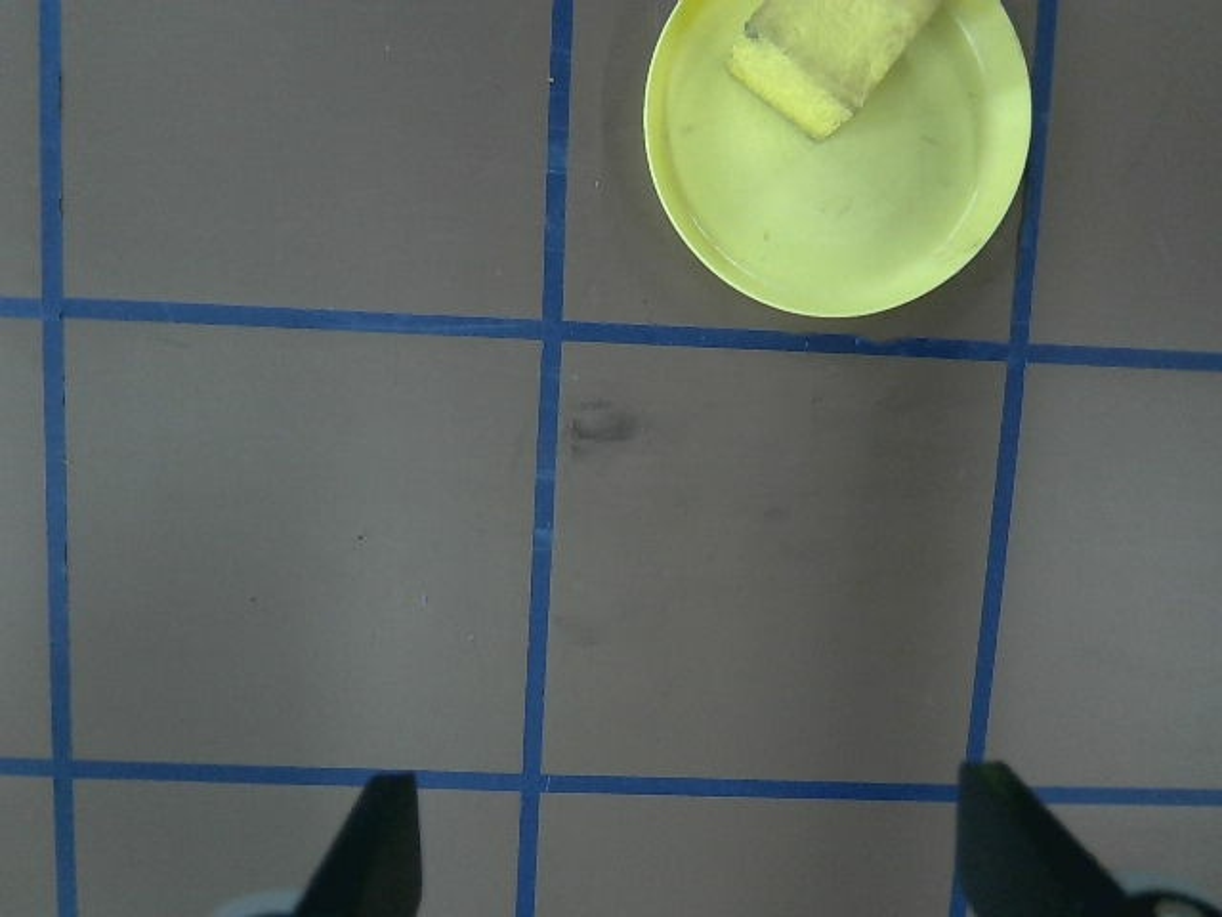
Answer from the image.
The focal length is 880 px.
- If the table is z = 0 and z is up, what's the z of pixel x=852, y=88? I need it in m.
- 0.061 metres.
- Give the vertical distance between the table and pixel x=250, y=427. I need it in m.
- 0.000 metres.
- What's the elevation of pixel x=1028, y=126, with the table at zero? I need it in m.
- 0.018 metres.
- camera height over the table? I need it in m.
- 0.445 metres.
